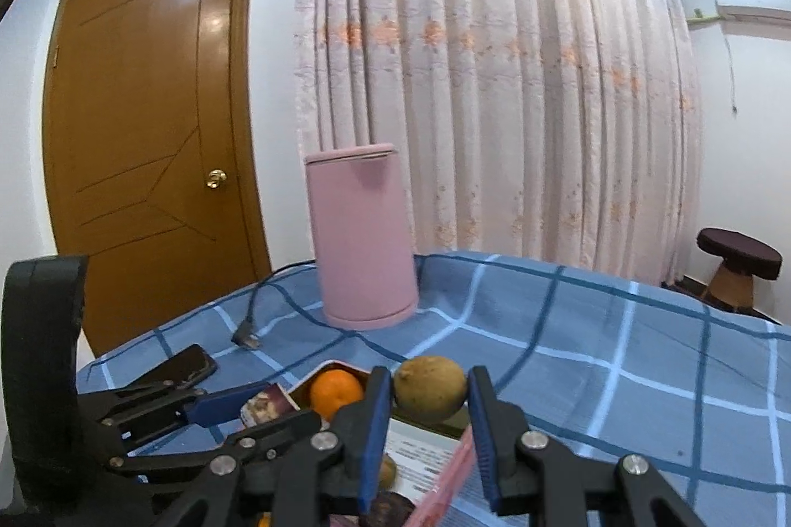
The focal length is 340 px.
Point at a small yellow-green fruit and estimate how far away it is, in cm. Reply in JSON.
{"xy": [428, 383], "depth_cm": 10.8}
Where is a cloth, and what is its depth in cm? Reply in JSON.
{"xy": [705, 381], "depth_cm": 26.4}
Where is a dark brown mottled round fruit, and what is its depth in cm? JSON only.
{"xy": [388, 513], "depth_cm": 17.5}
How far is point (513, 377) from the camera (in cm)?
33.0
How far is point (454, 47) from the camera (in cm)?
94.2
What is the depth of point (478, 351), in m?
0.378
